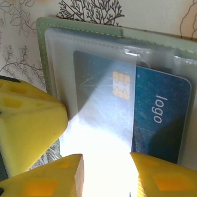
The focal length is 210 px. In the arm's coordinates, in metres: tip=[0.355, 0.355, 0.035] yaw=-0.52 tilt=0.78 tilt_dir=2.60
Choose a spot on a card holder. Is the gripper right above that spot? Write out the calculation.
Card holder: at (41, 44)
Where the gripper would land: (123, 149)
Error right in the image: about -0.069 m
Error up in the image: about 0.039 m
Image right, in the arm's axes = (cos(yaw), sin(yaw)) = (cos(-0.52), sin(-0.52)) = (0.868, -0.497)
Image up, in the arm's axes = (-sin(yaw), cos(yaw)) = (0.497, 0.868)
Move = error right * image right + error up * image up = -0.069 * (0.868, -0.497) + 0.039 * (0.497, 0.868) = (-0.041, 0.068) m
Target = tip + move = (0.355, 0.355) + (-0.041, 0.068) = (0.314, 0.423) m
Length of the move = sqrt((-0.041)^2 + 0.068^2) = 0.079 m
Lined up (within 0.02 m)? 0.079 >= 0.02, so no
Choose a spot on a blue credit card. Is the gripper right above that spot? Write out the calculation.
Blue credit card: at (162, 109)
Where the gripper would land: (123, 149)
Error right in the image: about 0.016 m
Error up in the image: about 0.029 m
Image right, in the arm's axes = (cos(yaw), sin(yaw)) = (cos(-0.52), sin(-0.52)) = (0.868, -0.497)
Image up, in the arm's axes = (-sin(yaw), cos(yaw)) = (0.497, 0.868)
Move = error right * image right + error up * image up = 0.016 * (0.868, -0.497) + 0.029 * (0.497, 0.868) = (0.028, 0.017) m
Target = tip + move = (0.355, 0.355) + (0.028, 0.017) = (0.383, 0.372) m
Length of the move = sqrt(0.028^2 + 0.017^2) = 0.033 m
Lined up (within 0.02 m)? 0.033 >= 0.02, so no
